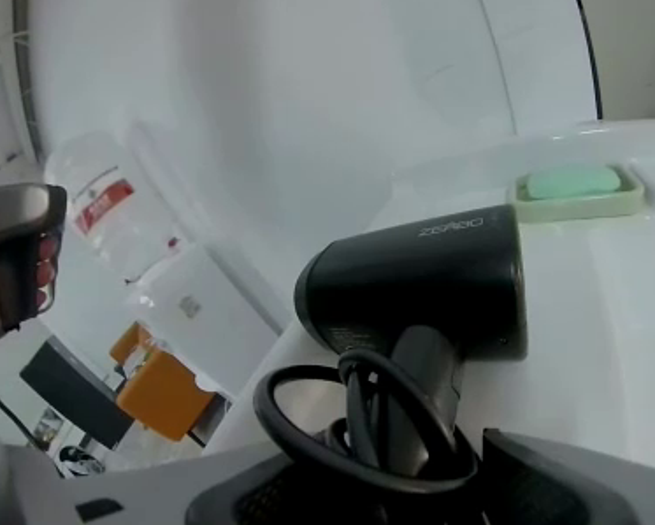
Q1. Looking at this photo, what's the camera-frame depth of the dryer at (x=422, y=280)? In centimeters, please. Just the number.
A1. 10.6

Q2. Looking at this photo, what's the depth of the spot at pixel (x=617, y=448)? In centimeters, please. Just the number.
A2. 5.0

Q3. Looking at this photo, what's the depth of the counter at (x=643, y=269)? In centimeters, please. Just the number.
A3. 9.5

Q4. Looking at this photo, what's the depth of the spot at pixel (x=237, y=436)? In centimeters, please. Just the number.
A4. 14.9

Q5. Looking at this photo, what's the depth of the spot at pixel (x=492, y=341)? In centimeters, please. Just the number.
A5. 9.2

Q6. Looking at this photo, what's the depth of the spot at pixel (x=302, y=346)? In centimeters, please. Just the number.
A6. 18.0

